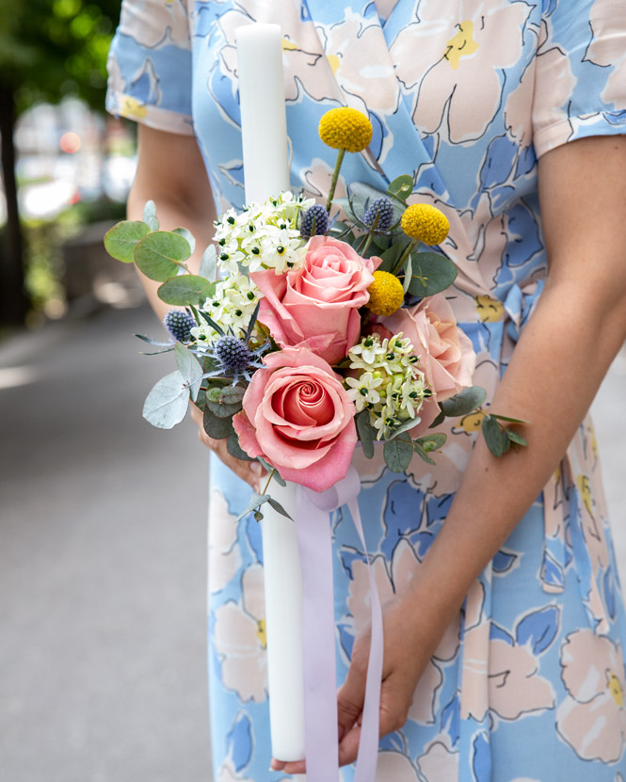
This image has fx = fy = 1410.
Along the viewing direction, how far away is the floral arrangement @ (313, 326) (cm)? 81.2
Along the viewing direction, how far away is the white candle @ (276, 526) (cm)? 87.5
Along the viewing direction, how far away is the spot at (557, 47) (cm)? 90.5
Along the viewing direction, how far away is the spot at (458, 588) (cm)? 91.2
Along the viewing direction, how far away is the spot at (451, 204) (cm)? 93.9
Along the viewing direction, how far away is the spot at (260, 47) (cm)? 83.8
